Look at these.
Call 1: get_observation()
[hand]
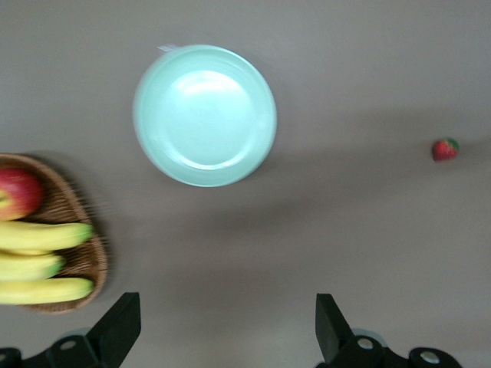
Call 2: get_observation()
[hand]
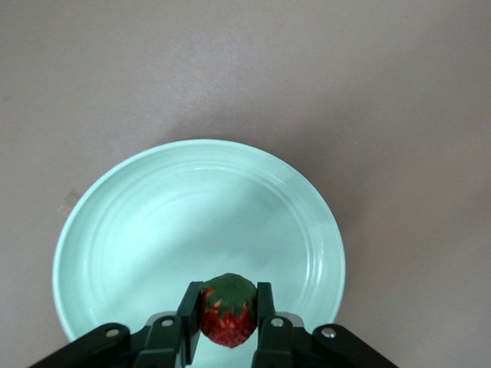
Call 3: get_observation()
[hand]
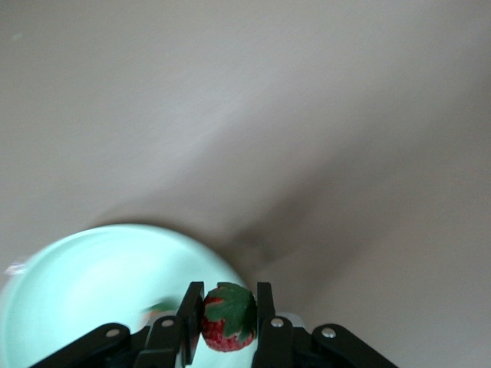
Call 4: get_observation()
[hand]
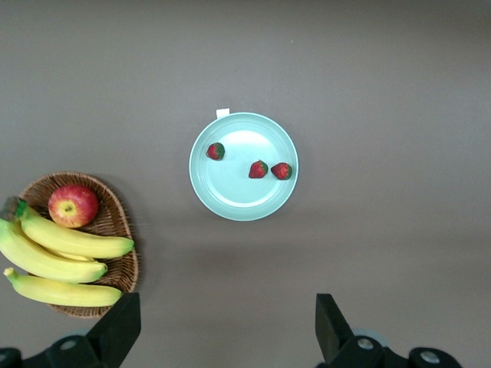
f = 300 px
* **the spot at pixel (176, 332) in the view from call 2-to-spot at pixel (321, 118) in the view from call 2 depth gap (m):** 0.105
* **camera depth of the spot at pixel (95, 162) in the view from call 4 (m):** 0.558
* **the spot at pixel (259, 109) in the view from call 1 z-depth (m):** 0.432
